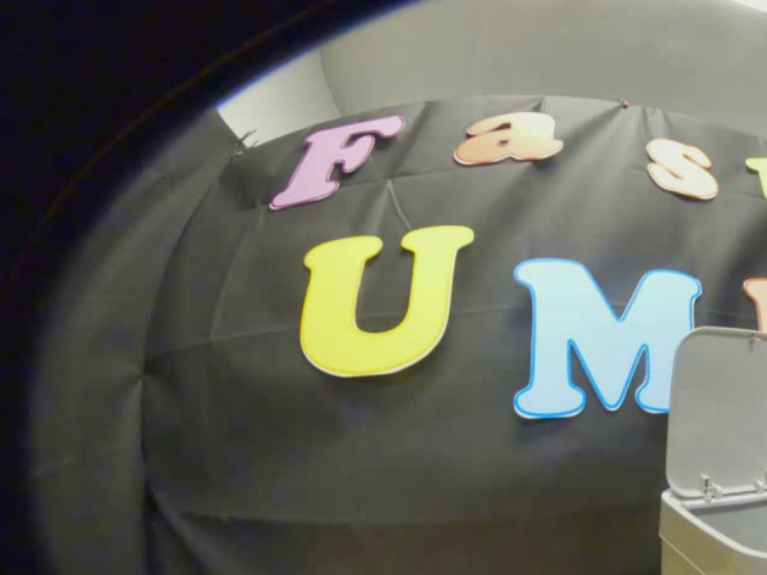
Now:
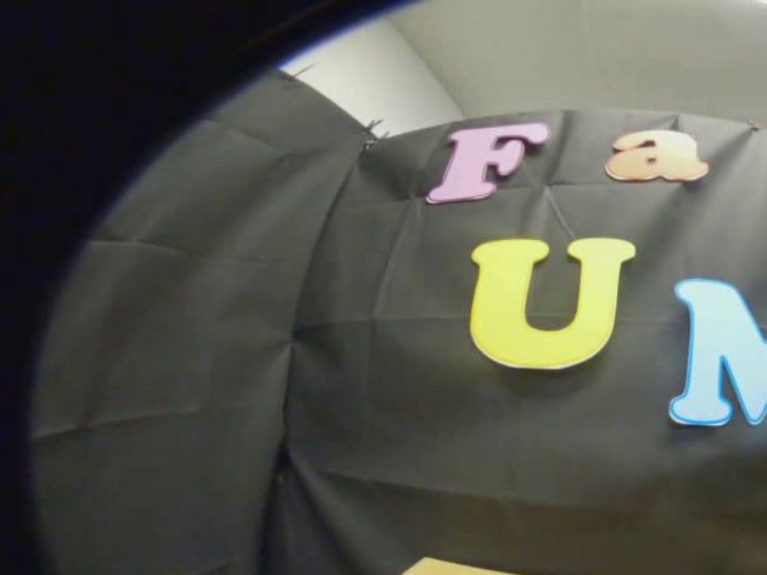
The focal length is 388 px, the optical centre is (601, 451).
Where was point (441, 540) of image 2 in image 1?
[307, 572]
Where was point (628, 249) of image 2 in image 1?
[466, 234]
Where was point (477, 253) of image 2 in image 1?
[310, 257]
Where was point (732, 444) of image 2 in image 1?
[590, 434]
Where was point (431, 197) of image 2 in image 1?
[274, 203]
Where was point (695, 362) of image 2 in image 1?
[539, 348]
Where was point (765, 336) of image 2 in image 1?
[617, 314]
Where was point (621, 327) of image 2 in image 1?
[460, 319]
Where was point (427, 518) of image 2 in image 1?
[290, 551]
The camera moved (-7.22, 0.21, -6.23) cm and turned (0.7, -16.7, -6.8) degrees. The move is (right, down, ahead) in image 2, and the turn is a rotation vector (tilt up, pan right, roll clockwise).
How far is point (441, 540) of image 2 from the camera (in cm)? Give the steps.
Same point in image 1: (307, 572)
Lens distortion: too large to triangulate
Depth ≈ 77.4 cm
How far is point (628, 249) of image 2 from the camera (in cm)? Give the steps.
Same point in image 1: (466, 234)
Lens distortion: too large to triangulate
Depth ≈ 66.8 cm
